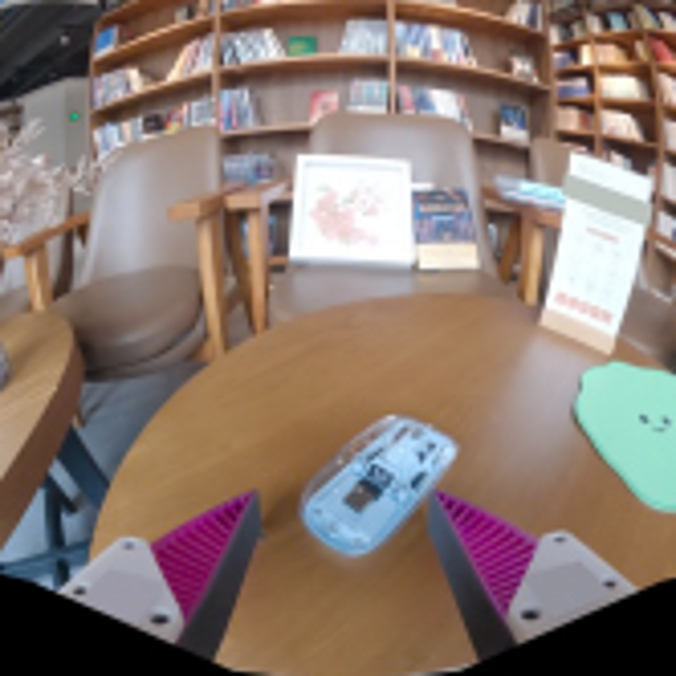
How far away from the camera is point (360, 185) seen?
838mm

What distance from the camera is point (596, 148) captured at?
2.060m

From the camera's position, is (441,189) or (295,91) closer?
(441,189)

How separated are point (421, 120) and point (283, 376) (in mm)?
897

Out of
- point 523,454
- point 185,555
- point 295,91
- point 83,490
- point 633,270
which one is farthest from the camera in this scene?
point 295,91

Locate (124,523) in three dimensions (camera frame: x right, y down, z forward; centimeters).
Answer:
(-14.1, 11.8, 17.7)

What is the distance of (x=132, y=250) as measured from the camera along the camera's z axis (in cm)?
91.2

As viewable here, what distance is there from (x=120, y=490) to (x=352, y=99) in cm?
180.4

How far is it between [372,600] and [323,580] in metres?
0.029

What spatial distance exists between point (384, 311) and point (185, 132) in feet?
2.965

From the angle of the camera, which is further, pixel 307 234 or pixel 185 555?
pixel 307 234

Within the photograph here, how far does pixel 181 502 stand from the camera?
0.648 ft

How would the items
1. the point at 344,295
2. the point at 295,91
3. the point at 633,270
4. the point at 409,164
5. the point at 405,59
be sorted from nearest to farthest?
the point at 633,270
the point at 344,295
the point at 409,164
the point at 405,59
the point at 295,91

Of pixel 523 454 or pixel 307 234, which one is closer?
pixel 523 454

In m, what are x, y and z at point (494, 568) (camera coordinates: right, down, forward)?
(0.047, 0.068, 0.082)

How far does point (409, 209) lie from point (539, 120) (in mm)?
1507

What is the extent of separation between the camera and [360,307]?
1.407 ft

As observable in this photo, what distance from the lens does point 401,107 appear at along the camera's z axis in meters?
1.471

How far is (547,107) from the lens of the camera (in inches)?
54.14

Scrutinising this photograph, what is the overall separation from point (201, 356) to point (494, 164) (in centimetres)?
195.8

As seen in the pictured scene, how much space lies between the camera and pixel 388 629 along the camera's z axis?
0.131 meters

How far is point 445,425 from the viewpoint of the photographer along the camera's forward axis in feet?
0.844

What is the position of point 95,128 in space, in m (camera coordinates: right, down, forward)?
(-1.458, -1.294, 1.444)
